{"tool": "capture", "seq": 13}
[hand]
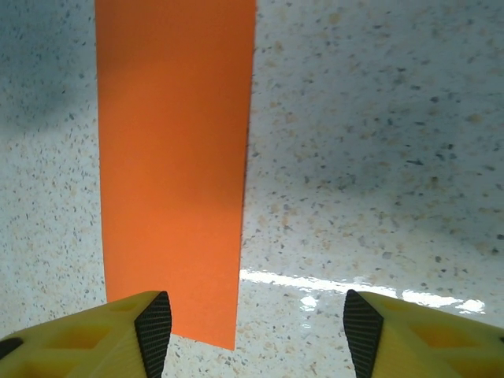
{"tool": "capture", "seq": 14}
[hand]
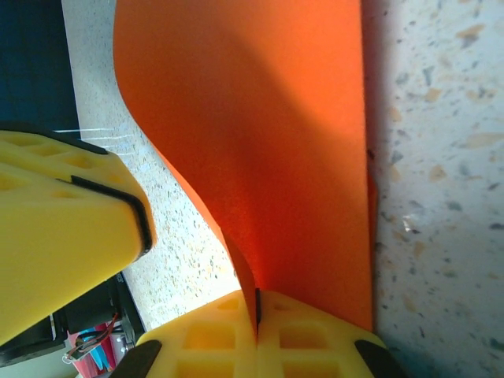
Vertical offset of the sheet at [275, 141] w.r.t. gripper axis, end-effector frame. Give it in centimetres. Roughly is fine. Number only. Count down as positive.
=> -5
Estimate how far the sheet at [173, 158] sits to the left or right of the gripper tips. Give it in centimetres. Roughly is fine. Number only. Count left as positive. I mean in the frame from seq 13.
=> 4
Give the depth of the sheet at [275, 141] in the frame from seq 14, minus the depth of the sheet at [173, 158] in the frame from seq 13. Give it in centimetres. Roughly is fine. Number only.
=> -9
